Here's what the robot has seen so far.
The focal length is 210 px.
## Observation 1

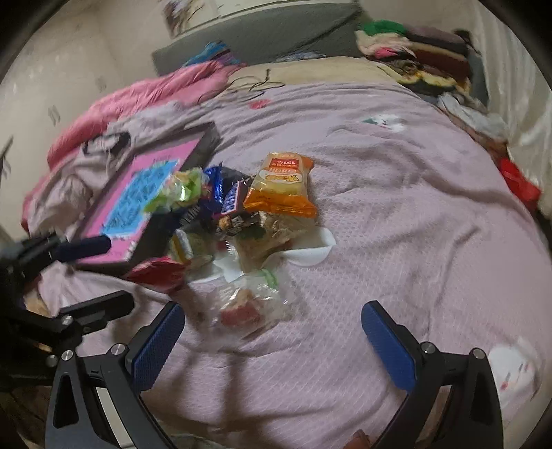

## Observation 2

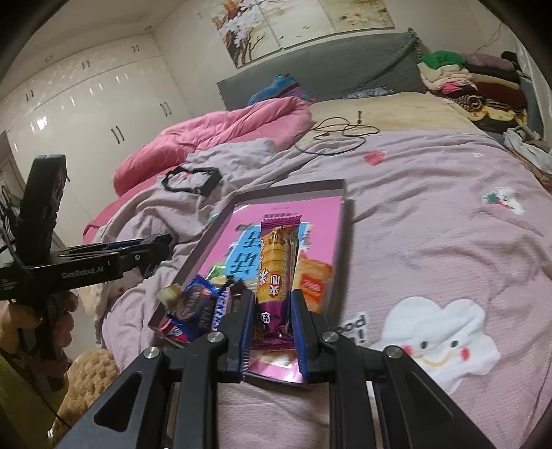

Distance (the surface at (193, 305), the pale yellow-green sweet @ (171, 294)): 4.5 centimetres
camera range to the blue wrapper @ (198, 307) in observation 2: 21.4 centimetres
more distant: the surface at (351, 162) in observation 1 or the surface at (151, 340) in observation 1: the surface at (351, 162) in observation 1
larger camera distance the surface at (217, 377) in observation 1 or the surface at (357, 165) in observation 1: the surface at (357, 165) in observation 1
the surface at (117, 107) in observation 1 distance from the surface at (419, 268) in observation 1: 116.3 centimetres
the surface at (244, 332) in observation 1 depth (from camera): 13.5 centimetres
